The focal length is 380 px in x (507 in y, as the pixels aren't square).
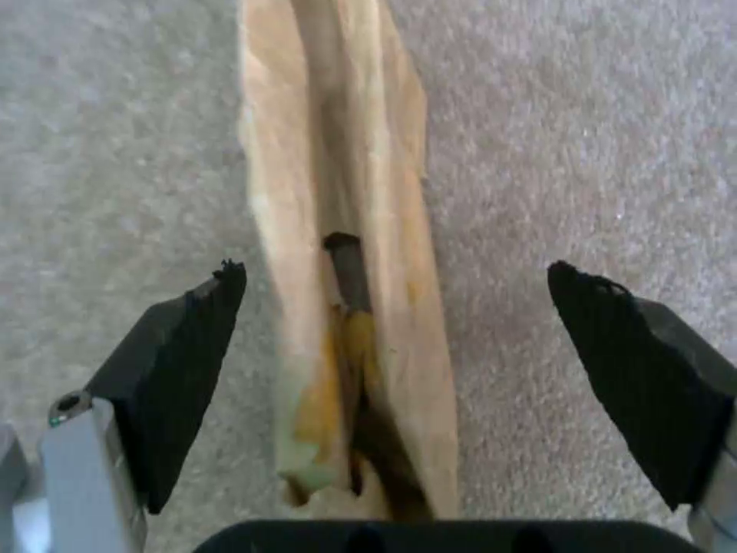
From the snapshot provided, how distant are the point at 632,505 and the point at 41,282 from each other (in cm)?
26.2

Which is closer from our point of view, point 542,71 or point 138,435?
point 138,435

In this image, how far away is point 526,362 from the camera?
0.166m

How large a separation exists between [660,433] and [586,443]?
8.8 cm

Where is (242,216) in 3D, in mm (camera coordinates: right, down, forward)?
(-55, -20, 164)

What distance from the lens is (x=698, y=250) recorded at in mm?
178

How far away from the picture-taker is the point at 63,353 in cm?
15.3

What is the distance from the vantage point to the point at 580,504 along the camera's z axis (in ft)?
0.527

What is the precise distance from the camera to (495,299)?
168mm

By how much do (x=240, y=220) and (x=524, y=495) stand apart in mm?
152

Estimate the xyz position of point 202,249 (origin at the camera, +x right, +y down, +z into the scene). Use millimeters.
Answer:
(-72, -9, 161)

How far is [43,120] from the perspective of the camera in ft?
0.537

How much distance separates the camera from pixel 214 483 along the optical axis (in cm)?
15.2

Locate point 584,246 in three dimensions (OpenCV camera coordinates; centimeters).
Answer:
(10.0, -1.0, 17.4)

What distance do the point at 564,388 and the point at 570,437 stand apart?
0.052 feet

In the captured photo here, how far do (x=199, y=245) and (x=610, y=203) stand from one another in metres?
0.189

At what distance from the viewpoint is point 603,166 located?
0.588ft

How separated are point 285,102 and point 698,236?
0.644 feet

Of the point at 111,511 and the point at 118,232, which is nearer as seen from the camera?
the point at 111,511

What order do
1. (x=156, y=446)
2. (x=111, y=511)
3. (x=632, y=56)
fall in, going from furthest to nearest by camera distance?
(x=632, y=56) > (x=156, y=446) > (x=111, y=511)

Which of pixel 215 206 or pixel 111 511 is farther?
pixel 215 206

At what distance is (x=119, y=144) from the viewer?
164mm

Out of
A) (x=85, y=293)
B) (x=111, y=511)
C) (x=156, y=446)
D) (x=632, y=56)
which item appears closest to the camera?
(x=111, y=511)
